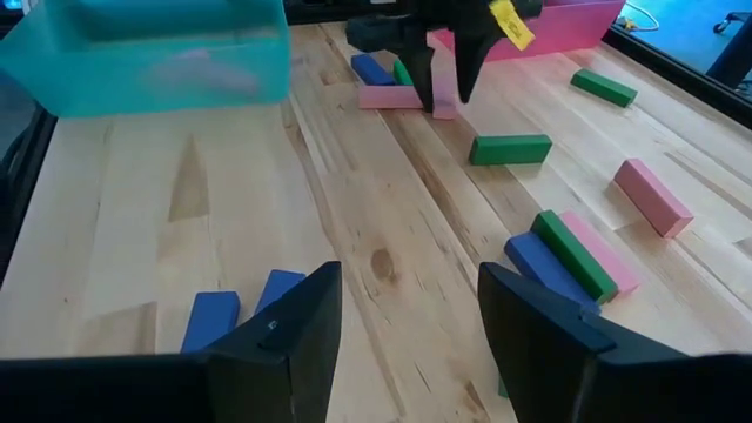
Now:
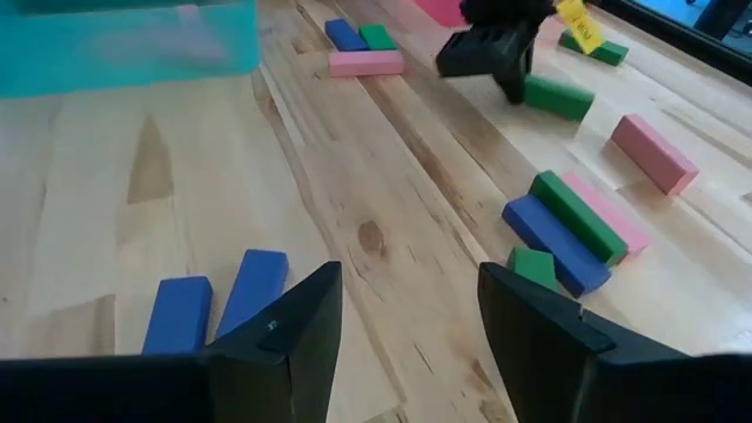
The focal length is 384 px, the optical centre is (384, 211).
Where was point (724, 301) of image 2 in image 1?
[708, 343]
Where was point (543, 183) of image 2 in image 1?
[543, 222]
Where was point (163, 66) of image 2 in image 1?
[204, 94]
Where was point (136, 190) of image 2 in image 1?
[177, 209]
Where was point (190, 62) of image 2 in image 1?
[228, 92]
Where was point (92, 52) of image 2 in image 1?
[144, 81]
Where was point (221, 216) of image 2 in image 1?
[250, 237]
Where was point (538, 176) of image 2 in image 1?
[539, 215]
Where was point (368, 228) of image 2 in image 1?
[381, 257]
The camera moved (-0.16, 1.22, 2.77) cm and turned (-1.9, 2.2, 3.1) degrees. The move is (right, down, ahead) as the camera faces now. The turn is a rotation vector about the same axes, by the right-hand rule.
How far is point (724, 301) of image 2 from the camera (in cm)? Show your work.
In image 1: (708, 343)
Lens distortion: small
With the camera's turn undone = (708, 343) rotated by (1.9, -2.2, -3.1) degrees = (687, 309)
Parallax in x = 687 - 724 = -37 px
Pixels from centre = 687 - 384 = 303 px
Depth = (focal length * move right - pixels from centre * move ahead) / parallax = (384 * (-0.16) - 303 * 2.77) / (-37) = (-61.44 - 839.31) / (-37) = -900.75 / (-37) = 24.3 cm
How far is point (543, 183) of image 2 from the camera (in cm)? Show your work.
In image 1: (543, 222)
Lens distortion: small
With the camera's turn undone = (543, 222) rotated by (1.9, -2.2, -3.1) degrees = (526, 201)
Parallax in y = 201 - 183 = 18 px
Pixels from centre = 201 - 211 = -10 px
Depth = (focal length * move down - pixels from centre * move ahead) / parallax = (384 * 1.22 - (-10) * 2.77) / 18 = (468.48 - (-27.7)) / 18 = 496.18 / 18 = 27.6 cm
